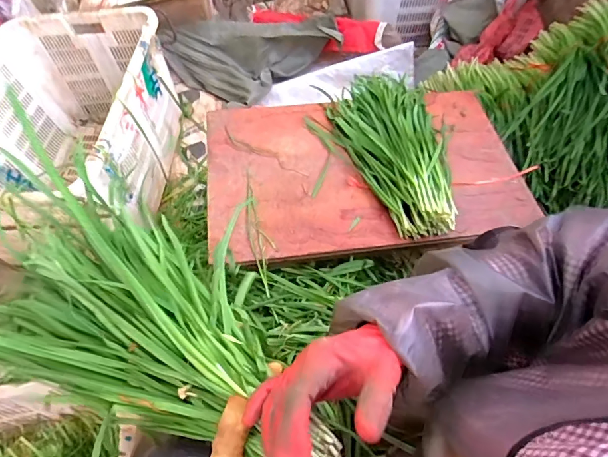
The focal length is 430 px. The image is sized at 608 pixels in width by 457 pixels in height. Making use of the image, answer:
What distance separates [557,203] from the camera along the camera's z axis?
38.14 inches

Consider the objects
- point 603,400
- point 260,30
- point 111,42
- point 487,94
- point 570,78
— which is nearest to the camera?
point 603,400

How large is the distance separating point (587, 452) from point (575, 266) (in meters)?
0.194

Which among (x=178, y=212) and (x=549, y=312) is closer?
(x=549, y=312)

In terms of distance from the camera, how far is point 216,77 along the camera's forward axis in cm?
146.5

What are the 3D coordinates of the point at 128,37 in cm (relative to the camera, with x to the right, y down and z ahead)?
(-53.0, -57.5, 128.1)

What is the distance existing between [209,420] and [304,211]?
0.453m

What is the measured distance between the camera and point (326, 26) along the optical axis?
1.453m

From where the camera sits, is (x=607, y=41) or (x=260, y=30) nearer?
(x=607, y=41)

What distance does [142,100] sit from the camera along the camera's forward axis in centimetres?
112.1

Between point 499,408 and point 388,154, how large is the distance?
56.0 cm

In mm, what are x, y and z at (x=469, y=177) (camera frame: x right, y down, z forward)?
(318, -98, 815)

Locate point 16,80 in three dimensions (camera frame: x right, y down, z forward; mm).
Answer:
(-869, -448, 1287)

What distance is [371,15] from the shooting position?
1.605 m

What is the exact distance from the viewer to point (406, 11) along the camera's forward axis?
1551 millimetres

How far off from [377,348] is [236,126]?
0.662 metres

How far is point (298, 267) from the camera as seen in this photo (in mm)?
757

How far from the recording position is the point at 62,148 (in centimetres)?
141.1

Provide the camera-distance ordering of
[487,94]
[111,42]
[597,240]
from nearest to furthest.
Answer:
[597,240]
[487,94]
[111,42]

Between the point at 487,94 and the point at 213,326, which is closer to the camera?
the point at 213,326

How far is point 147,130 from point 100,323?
0.858 m

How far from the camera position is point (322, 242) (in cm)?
72.5

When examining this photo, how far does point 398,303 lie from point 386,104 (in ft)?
2.029
